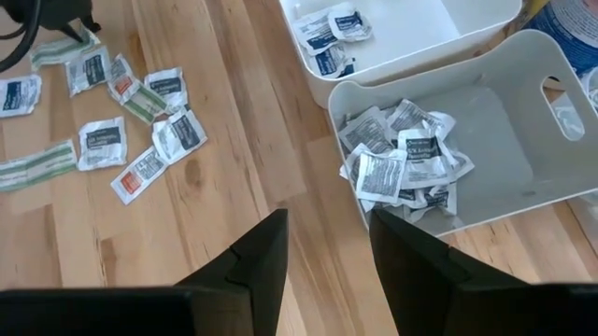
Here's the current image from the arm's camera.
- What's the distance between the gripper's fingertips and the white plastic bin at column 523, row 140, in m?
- about 0.283 m
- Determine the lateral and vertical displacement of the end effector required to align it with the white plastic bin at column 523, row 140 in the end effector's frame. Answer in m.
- right 0.206 m, down 0.023 m
